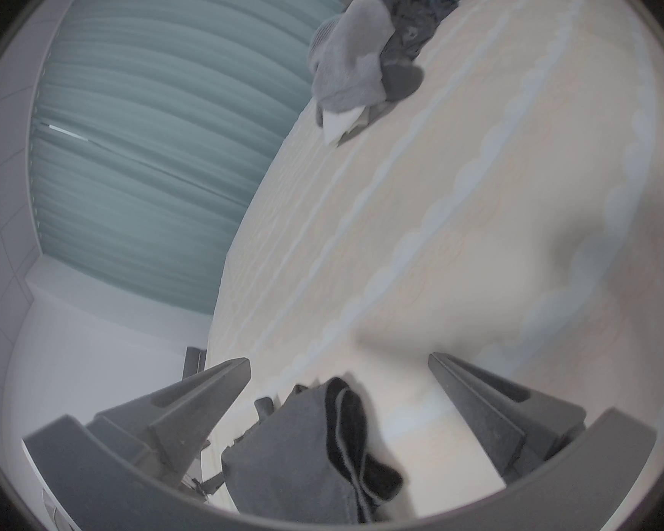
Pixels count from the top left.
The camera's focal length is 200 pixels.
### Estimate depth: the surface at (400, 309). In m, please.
0.107 m

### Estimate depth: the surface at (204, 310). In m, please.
2.198 m

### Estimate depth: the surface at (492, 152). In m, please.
0.080 m

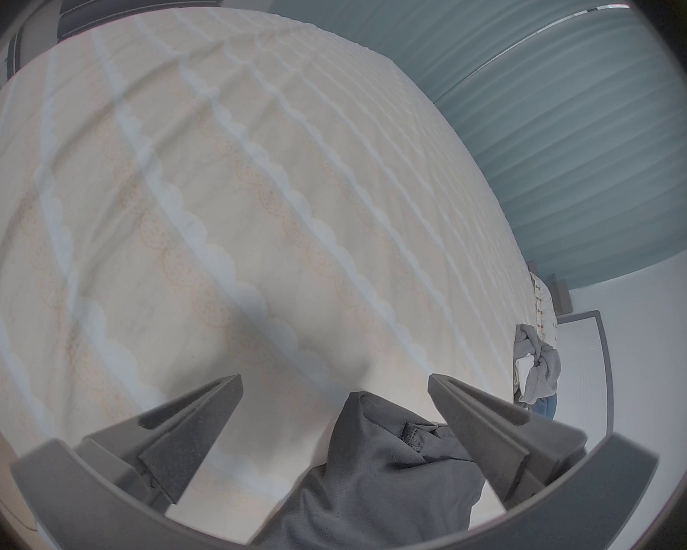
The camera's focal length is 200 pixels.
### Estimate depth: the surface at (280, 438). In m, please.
0.095 m

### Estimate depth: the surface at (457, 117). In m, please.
0.948 m

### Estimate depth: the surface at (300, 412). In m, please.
0.107 m

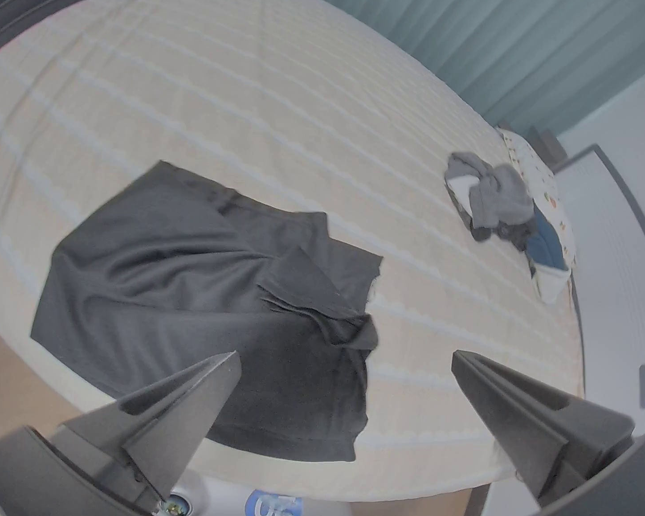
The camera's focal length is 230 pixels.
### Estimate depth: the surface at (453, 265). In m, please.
0.351 m

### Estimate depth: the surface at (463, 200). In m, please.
0.396 m

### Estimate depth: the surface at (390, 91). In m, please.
0.503 m

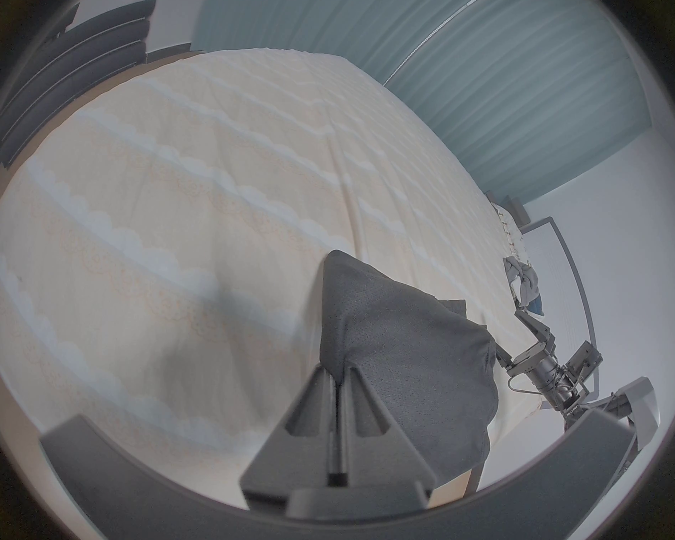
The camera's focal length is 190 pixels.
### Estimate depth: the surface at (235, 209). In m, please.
0.116 m

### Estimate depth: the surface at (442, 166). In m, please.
0.532 m

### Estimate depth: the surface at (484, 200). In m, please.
0.962 m

